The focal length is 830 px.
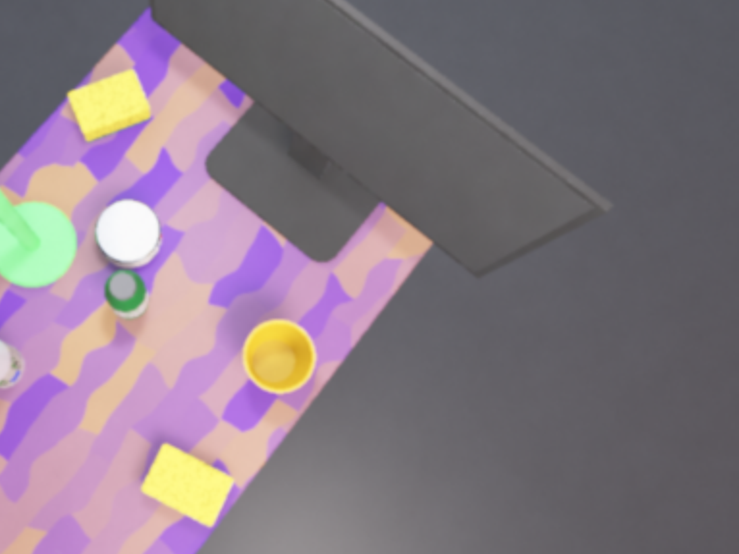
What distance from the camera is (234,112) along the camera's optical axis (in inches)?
44.02

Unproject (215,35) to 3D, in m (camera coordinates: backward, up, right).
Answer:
(-0.911, 0.272, -0.173)

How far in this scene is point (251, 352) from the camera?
1.04m

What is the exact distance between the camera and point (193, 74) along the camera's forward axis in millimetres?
1116

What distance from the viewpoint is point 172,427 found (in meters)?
1.03

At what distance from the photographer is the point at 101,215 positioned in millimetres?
1023

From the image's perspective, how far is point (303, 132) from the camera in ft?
3.22

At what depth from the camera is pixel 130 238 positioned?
1.02 m

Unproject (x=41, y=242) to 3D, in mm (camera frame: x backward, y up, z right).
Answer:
(-1019, 44, -423)

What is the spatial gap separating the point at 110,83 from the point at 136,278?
27.9cm

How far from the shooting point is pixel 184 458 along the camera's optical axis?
99.7 cm

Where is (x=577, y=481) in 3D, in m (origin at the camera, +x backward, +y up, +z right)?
(-2.115, -0.483, 0.478)

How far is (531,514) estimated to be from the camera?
2.08m
